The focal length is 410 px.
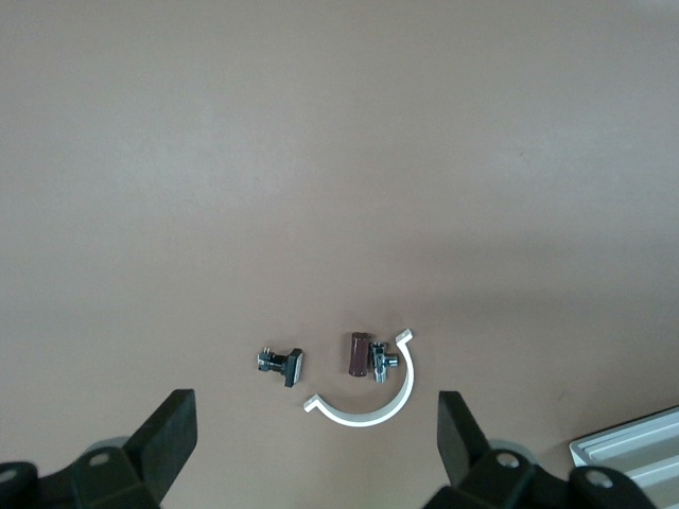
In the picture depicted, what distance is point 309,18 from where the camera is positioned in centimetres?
55.9

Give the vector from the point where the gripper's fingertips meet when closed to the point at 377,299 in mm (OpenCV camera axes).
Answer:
(62, -2, 455)

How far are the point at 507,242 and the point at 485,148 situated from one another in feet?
0.461

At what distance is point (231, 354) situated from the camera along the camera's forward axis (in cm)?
63.0

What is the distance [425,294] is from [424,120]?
252mm

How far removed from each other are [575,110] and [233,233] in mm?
522

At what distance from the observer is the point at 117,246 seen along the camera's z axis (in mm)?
603

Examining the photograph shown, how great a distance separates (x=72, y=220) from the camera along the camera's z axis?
1.955 feet

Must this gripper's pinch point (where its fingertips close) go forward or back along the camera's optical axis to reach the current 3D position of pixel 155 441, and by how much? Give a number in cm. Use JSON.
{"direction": "back", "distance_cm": 4.8}

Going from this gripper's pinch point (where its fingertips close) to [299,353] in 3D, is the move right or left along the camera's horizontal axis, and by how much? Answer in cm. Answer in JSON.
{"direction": "left", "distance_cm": 5.4}

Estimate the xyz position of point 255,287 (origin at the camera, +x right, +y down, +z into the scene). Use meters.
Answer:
(-0.131, 0.043, 0.615)

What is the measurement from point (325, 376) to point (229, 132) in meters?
0.390

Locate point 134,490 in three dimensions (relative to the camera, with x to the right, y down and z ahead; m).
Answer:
(-0.045, 0.050, 0.087)

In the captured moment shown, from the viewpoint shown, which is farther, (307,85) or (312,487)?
(312,487)

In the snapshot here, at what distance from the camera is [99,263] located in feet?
1.989

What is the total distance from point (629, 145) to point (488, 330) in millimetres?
336

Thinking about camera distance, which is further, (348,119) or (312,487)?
(312,487)

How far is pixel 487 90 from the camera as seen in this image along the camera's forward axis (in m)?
0.576

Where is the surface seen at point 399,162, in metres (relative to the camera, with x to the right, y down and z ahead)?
(0.081, -0.138, 0.590)

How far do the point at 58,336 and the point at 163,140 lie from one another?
341 mm

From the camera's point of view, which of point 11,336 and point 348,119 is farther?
point 11,336

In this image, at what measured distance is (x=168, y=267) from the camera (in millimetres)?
609

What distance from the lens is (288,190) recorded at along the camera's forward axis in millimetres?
594

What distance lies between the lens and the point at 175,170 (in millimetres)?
587

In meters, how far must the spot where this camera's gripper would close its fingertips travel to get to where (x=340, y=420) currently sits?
0.492
